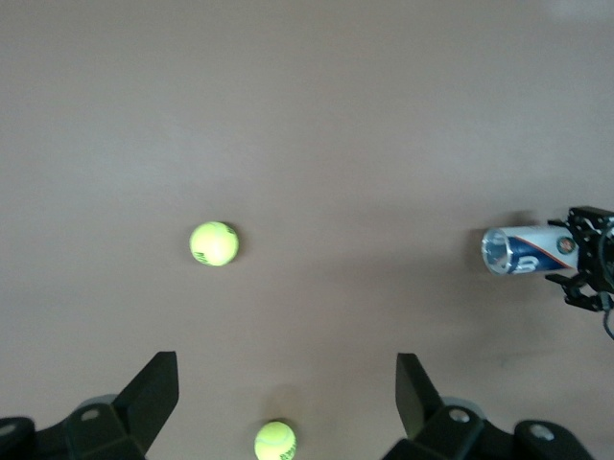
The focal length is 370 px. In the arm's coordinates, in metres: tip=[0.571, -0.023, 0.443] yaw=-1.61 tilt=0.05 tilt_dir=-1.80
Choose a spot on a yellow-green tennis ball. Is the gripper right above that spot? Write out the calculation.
Yellow-green tennis ball: pixel (214, 241)
Going straight down, the gripper lands at: (290, 245)
Offset right in the picture: about -0.112 m
Offset up in the picture: about 0.016 m
Picture right, in the arm's axes = (cos(yaw), sin(yaw)) = (cos(-1.61), sin(-1.61)) = (-0.039, -0.999)
Picture up, in the arm's axes = (-sin(yaw), cos(yaw)) = (0.999, -0.039)
Move = offset right * picture right + offset up * picture up = -0.112 * (-0.039, -0.999) + 0.016 * (0.999, -0.039) = (0.020, 0.111) m
New position = tip + move = (0.571, -0.023) + (0.020, 0.111) = (0.591, 0.088) m
Distance to move = sqrt(0.020^2 + 0.111^2) = 0.113 m
Lined up (within 0.02 m)? 0.113 >= 0.02, so no
